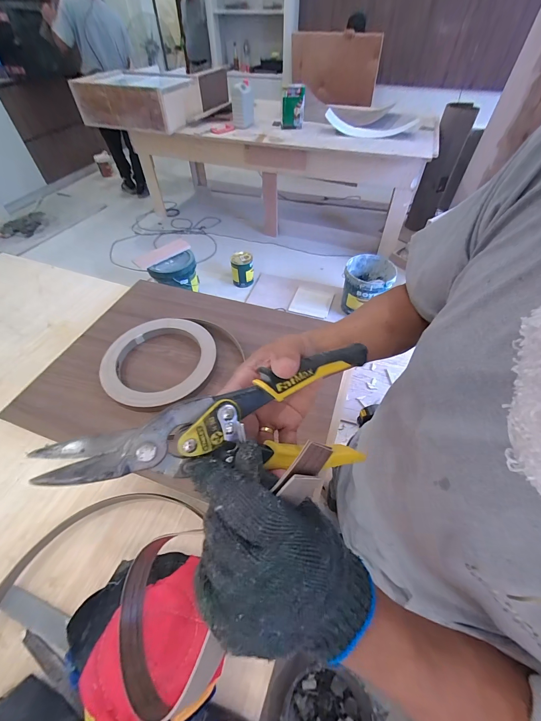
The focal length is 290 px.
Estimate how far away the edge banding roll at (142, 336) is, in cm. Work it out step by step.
Endpoints: (100, 362), (215, 362)
True size ≈ 25.1 cm
Apparent size = 215 − 100 = 115 px
Distance from the camera = focal length × true size / apparent size = 290 × 25.1 / 115 = 63.3 cm
